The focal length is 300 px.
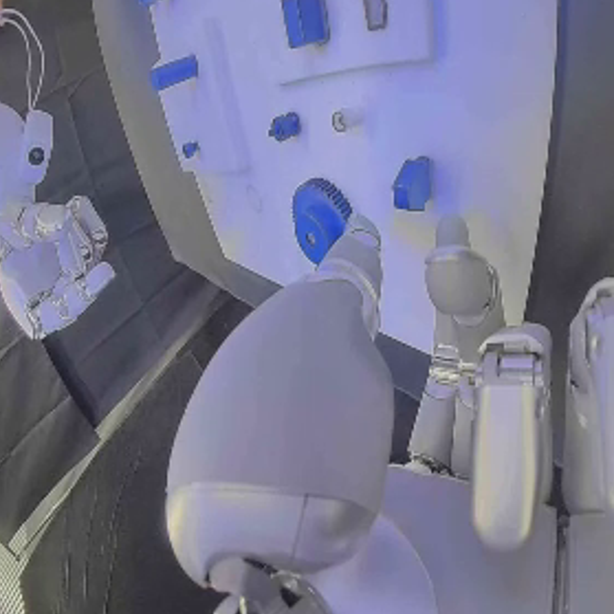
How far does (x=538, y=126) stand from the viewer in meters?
0.086

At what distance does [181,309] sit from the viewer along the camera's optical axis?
1327 mm

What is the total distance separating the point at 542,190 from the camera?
0.097 metres

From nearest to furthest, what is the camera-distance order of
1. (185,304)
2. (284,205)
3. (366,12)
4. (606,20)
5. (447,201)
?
(606,20), (366,12), (447,201), (284,205), (185,304)

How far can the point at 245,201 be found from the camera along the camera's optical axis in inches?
11.88

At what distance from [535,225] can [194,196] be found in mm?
422

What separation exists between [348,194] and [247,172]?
12.1 cm

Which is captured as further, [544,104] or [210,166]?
[210,166]

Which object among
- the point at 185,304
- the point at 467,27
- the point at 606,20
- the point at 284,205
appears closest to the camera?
the point at 606,20

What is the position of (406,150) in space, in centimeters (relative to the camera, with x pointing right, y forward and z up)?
(4.8, 14.1, 6.6)

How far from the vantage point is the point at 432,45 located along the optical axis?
0.323 ft

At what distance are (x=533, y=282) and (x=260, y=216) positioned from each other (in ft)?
0.796

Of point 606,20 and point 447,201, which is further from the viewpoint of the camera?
point 447,201

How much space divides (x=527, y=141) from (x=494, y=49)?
0.112 feet

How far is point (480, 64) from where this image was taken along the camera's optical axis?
9.1 centimetres

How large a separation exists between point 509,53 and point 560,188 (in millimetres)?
53

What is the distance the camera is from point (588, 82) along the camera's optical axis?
6.5cm

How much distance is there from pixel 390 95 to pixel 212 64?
0.156 m

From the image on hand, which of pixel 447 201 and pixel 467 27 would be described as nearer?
pixel 467 27

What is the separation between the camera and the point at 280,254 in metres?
0.304

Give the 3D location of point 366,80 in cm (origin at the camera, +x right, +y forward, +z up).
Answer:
(2.5, 13.6, 9.4)

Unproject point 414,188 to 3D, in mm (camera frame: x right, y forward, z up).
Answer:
(48, 129, 45)

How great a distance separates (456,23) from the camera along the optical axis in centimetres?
8.9
